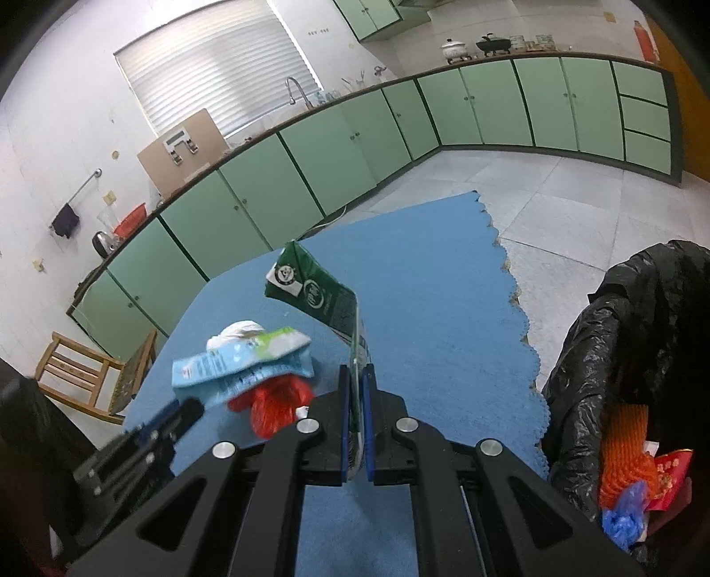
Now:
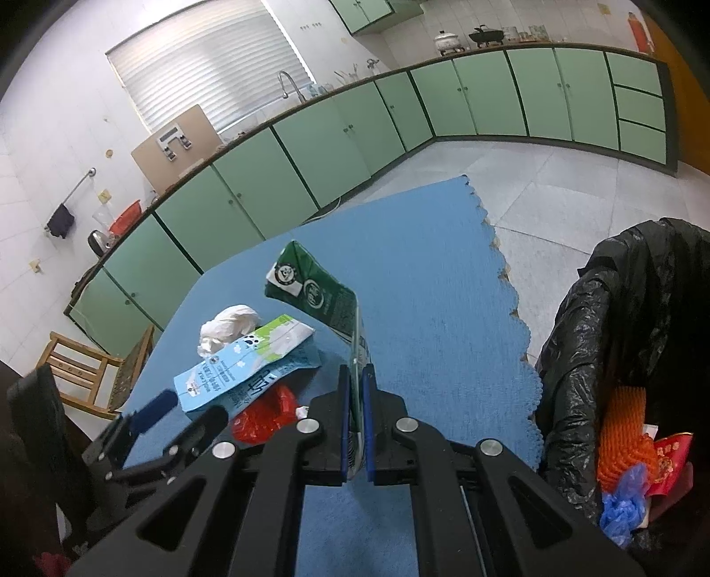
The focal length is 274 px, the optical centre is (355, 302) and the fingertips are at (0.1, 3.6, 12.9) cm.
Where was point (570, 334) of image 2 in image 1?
[579, 364]
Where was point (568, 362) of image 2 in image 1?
[577, 392]
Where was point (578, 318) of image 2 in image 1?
[588, 347]
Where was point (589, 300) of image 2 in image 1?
[600, 329]
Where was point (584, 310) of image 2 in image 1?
[594, 339]
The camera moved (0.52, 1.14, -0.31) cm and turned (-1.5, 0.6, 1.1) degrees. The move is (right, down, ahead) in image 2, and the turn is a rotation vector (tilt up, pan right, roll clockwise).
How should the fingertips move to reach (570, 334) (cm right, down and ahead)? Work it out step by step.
Match in image 1: (579, 364)
Lens distortion: too large to triangulate
Estimated depth ≈ 12.1 cm
Right of the camera ≈ 12.4 cm
Down from the camera ≈ 1.9 cm
From the fingertips = (right, down, depth) - fingertips = (12.4, 1.9, 12.1) - (0.1, 3.6, 12.9) = (12.3, -1.7, -0.8) cm
Between the fingers? no
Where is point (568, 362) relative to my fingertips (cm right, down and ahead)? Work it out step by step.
Match in image 1: (577, 392)
Lens distortion: too large to triangulate
Estimated depth ≈ 11.1 cm
Right of the camera ≈ 11.4 cm
Down from the camera ≈ 3.3 cm
From the fingertips = (right, down, depth) - fingertips = (11.4, 3.3, 11.1) - (0.1, 3.6, 12.9) = (11.3, -0.3, -1.8) cm
Between the fingers? no
